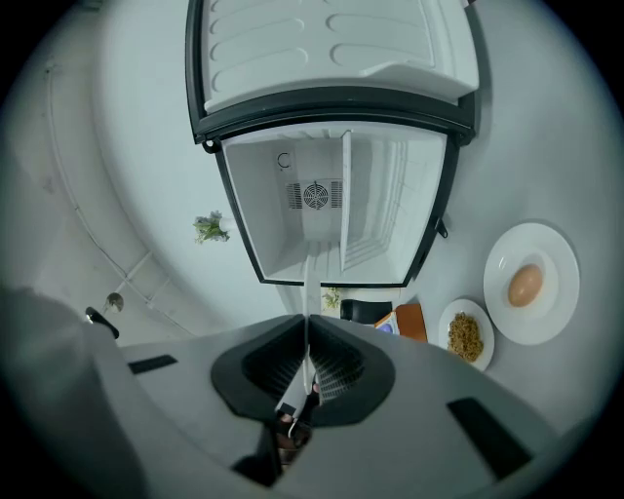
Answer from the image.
> Report the depth value at the spot at pixel (x=183, y=268).
That's 1307 mm.
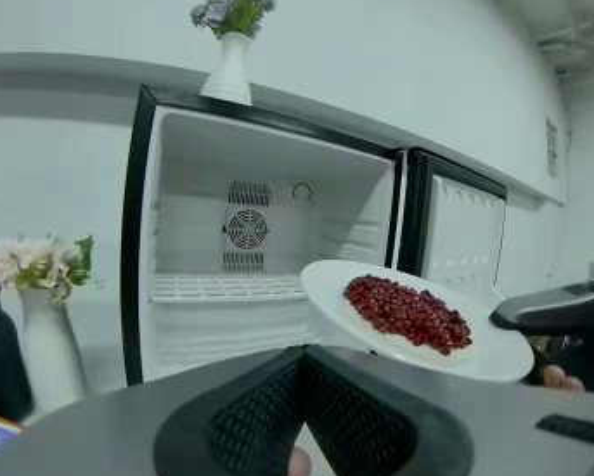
> Report the depth value at the spot at pixel (x=464, y=0).
That's 1101 mm.
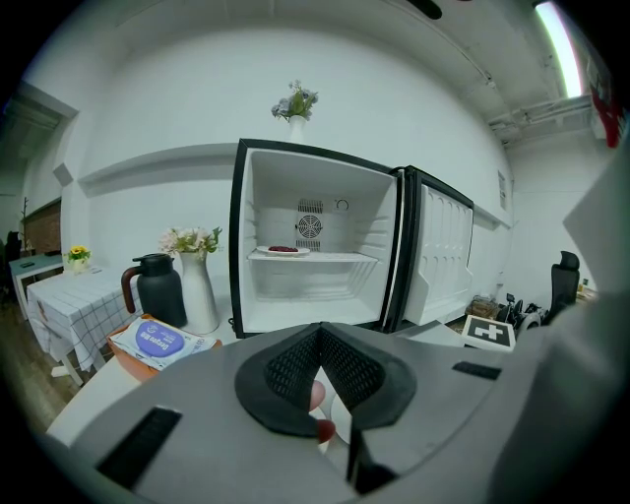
> Report the depth value at the spot at pixel (x=430, y=244).
That's 372 mm.
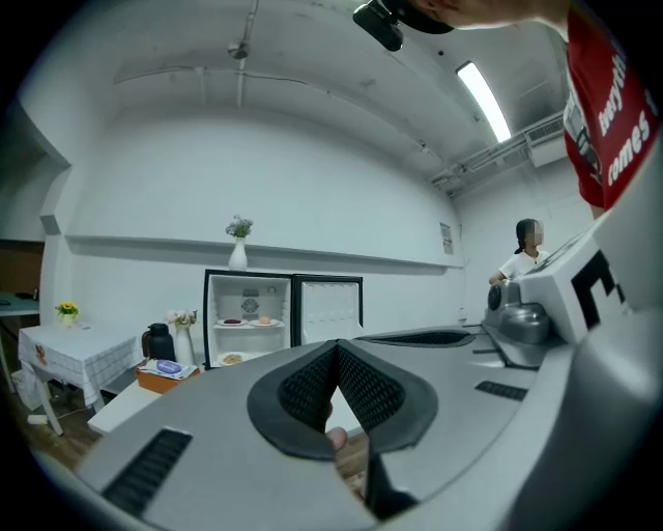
> Report the depth value at the spot at pixel (x=345, y=261).
That's 1515 mm.
